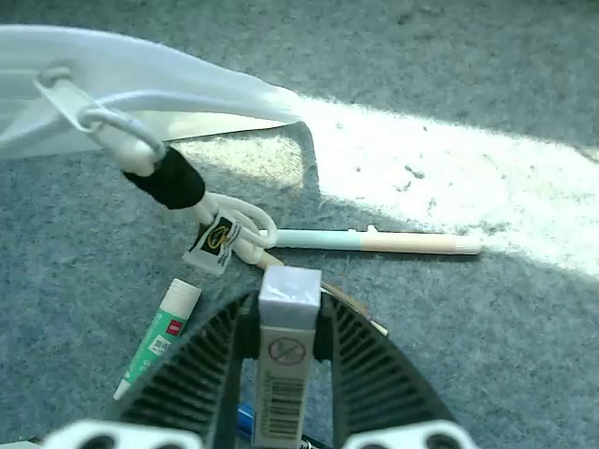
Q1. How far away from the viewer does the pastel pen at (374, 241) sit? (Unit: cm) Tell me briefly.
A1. Roughly 26.2 cm.

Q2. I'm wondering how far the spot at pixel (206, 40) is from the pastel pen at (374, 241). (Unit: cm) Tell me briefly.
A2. ~23.3 cm

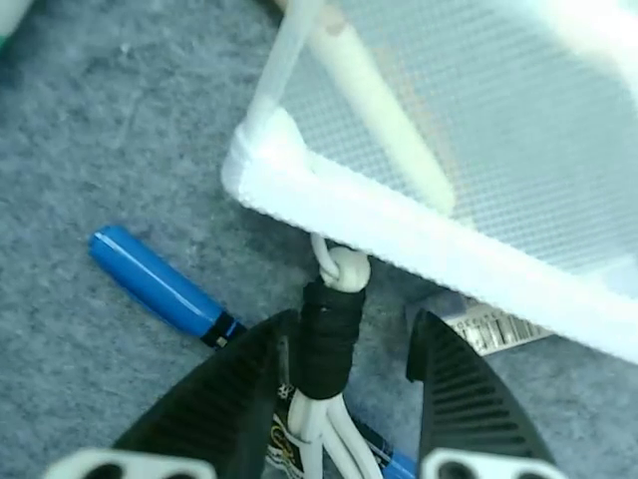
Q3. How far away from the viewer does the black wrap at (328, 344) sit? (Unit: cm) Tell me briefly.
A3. Roughly 11.1 cm.

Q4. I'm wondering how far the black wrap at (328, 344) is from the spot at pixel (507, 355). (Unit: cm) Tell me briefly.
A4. ~6.3 cm

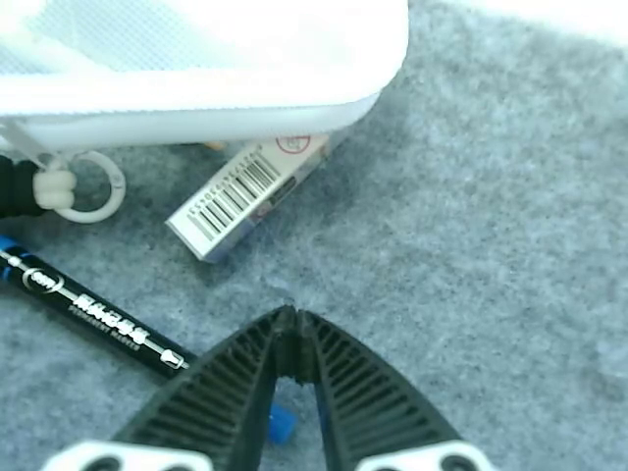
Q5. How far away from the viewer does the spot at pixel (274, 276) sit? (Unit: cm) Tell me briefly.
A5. Roughly 13.6 cm.

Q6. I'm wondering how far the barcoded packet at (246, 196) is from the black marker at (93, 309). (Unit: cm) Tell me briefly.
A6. ~5.5 cm

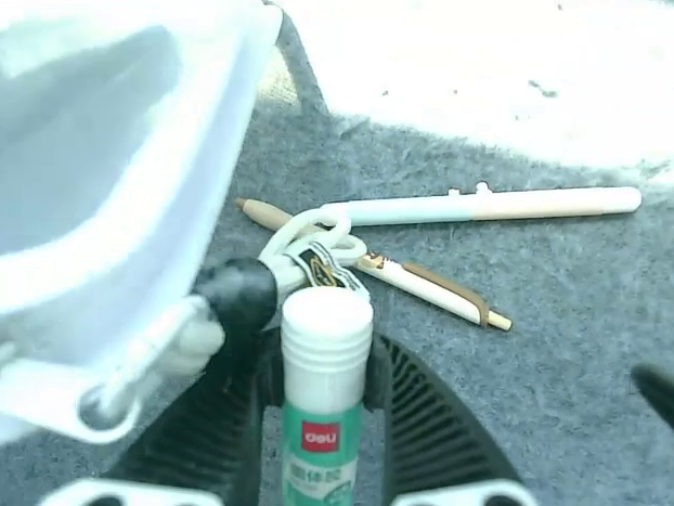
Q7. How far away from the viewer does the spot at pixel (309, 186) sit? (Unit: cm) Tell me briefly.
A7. Roughly 24.0 cm.

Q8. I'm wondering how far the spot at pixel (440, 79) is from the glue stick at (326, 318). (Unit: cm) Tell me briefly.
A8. ~15.3 cm

